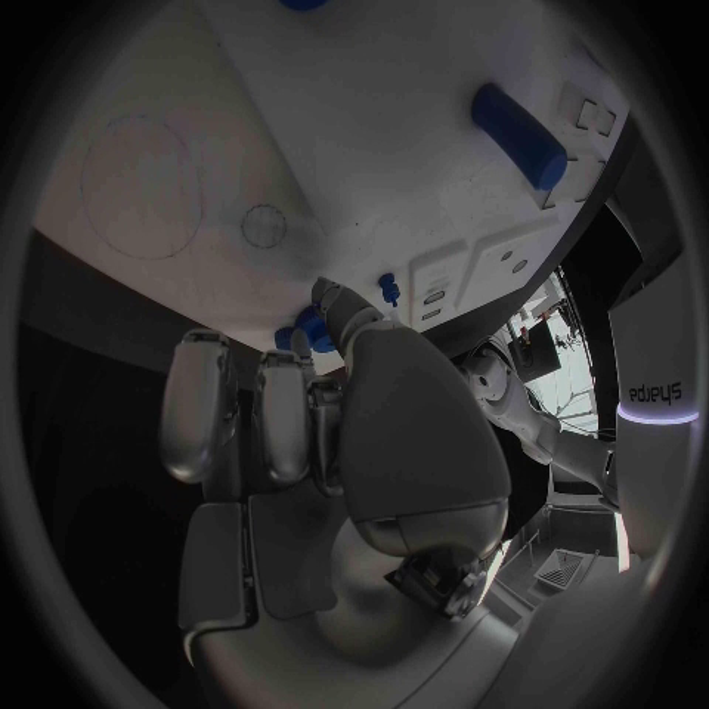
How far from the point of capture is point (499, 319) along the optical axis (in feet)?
1.35

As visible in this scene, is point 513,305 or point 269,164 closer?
point 269,164

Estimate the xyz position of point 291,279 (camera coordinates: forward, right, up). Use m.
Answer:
(0.126, -0.039, 0.039)

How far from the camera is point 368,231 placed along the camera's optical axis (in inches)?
4.36

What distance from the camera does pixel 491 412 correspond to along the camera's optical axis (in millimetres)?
387

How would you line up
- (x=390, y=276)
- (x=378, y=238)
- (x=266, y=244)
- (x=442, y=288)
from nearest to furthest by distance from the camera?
(x=266, y=244), (x=378, y=238), (x=390, y=276), (x=442, y=288)

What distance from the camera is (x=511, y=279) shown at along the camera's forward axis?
0.690 feet

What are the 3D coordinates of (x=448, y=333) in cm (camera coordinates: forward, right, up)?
(36.0, 19.2, 3.1)

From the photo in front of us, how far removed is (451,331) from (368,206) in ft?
1.08

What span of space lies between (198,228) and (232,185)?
26 mm

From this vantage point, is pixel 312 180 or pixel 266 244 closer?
pixel 312 180

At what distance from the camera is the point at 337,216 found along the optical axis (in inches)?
3.47

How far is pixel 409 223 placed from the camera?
11.2cm

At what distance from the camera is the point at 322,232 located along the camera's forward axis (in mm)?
103

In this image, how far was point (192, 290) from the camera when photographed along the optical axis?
3.90 inches

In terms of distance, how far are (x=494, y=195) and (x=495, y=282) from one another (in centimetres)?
13.9

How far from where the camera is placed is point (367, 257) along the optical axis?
0.13m

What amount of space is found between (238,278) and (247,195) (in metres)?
0.05

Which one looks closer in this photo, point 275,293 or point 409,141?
point 409,141

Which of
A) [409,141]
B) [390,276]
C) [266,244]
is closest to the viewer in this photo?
[409,141]

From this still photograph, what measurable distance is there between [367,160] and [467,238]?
0.11 meters

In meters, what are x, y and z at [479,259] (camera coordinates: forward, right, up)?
(0.154, 0.120, 0.070)

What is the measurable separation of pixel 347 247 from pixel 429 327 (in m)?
0.20
